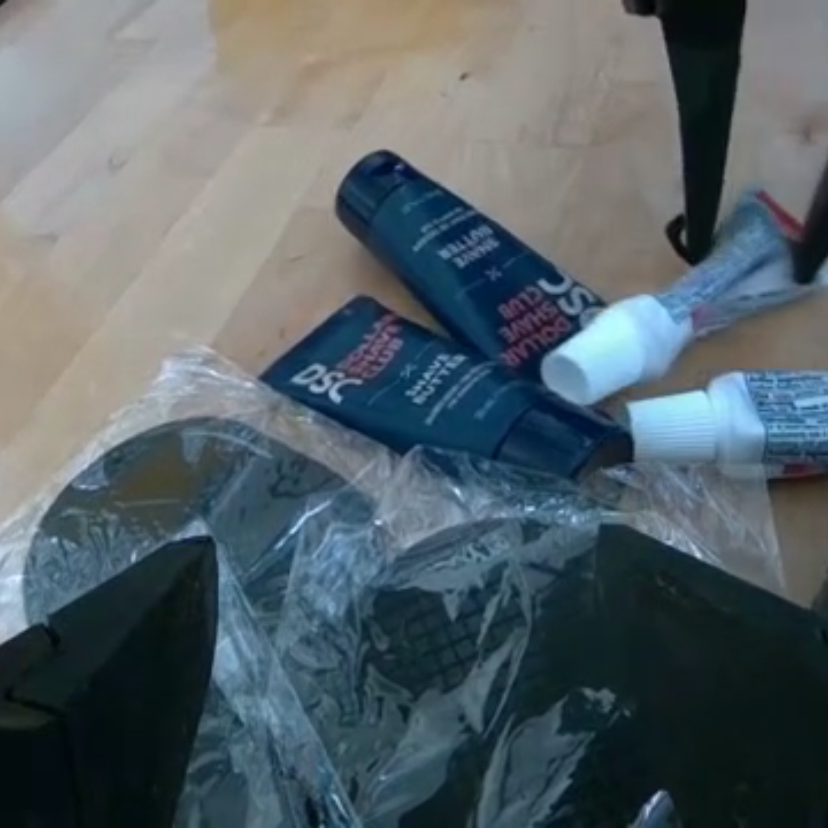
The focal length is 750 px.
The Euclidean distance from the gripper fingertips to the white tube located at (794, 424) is 102 mm.
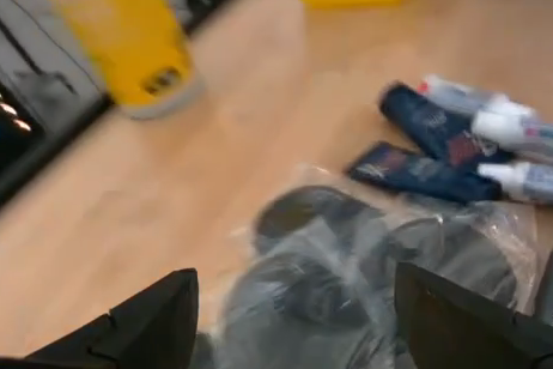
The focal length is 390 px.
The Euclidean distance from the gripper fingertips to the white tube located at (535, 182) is 203 mm.
